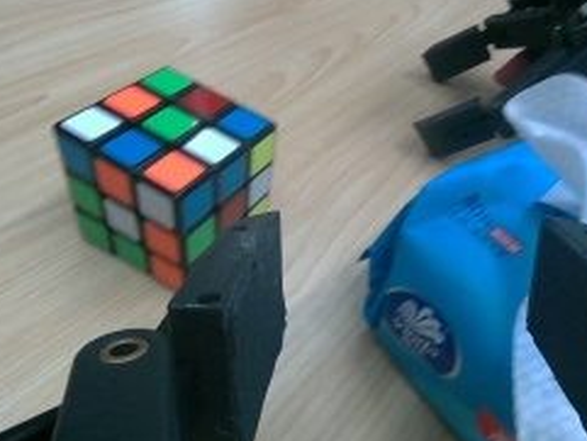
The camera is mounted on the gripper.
* **extra camera distance the surface at column 123, row 227 compared to the surface at column 442, row 286 (centimeters):** 4.6
* **how much farther the surface at column 422, row 57 is than the surface at column 425, row 171 (centimeters):** 5.9
* **camera range to the surface at column 10, row 135 (centimeters):** 27.2
* **front-most of the surface at column 210, row 398, the surface at column 276, row 23:** surface at column 210, row 398
* **distance the surface at column 123, row 227 to the surface at column 276, row 23 (centimeters):** 22.9
